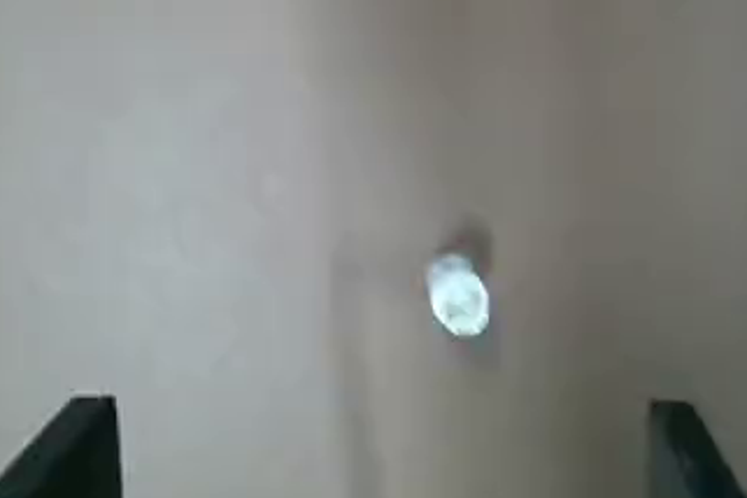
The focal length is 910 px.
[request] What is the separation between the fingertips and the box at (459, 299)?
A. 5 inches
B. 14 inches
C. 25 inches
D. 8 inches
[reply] B. 14 inches
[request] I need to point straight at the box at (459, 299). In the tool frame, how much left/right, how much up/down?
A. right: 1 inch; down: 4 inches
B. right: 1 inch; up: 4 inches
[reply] A. right: 1 inch; down: 4 inches
